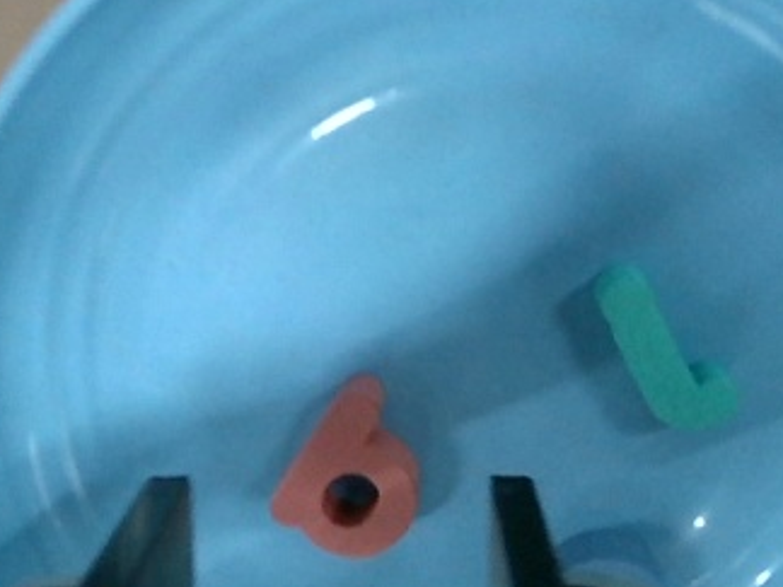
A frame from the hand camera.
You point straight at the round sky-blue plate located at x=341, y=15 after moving zero centimetres right and nine centimetres up.
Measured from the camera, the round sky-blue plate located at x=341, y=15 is sixteen centimetres away.
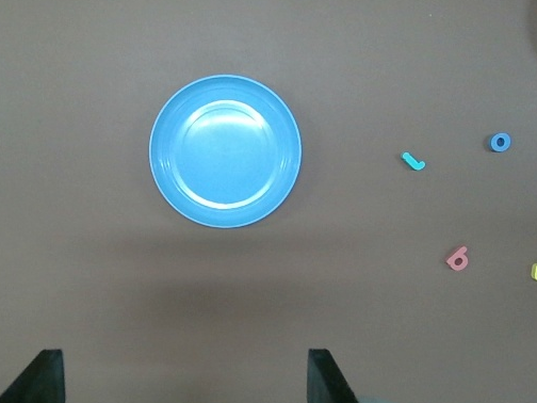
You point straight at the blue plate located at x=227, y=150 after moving three centimetres right and ten centimetres up.
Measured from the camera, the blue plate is fifty-five centimetres away.
